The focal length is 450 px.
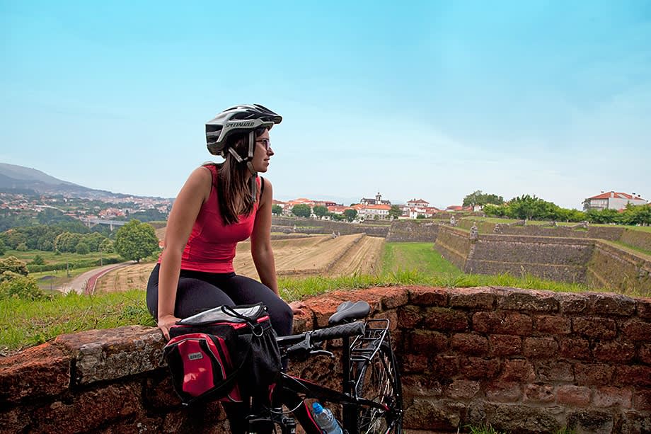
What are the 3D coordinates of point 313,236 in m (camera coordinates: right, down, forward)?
(-1.46, 2.39, 56.59)

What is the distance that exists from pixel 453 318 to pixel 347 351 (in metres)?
2.01

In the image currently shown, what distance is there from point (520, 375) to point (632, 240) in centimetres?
3788

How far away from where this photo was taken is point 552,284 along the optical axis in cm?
463

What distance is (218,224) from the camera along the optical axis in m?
2.37

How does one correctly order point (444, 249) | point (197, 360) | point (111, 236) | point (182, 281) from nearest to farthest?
point (197, 360), point (182, 281), point (111, 236), point (444, 249)

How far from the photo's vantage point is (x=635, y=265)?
87.4ft

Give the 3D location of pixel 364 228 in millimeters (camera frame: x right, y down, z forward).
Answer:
(6725, 1974, 78938)

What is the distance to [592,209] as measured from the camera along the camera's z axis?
68250 millimetres

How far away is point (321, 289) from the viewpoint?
4.00 metres

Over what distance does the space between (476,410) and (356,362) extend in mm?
2108

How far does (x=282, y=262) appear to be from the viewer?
1722cm

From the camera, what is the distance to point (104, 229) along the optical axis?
1597cm

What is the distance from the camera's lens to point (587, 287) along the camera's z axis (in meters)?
4.86

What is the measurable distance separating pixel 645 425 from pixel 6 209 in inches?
602

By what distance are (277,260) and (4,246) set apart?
27.1 ft

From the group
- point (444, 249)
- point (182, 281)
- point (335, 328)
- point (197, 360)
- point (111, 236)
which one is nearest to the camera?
point (197, 360)

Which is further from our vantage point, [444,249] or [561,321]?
[444,249]

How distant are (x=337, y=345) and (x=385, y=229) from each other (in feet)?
253

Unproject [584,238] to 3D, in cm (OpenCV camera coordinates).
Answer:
(2218, 188, 3881)

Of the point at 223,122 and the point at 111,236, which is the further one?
the point at 111,236

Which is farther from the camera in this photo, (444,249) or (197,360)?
(444,249)

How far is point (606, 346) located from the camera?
3.87 meters
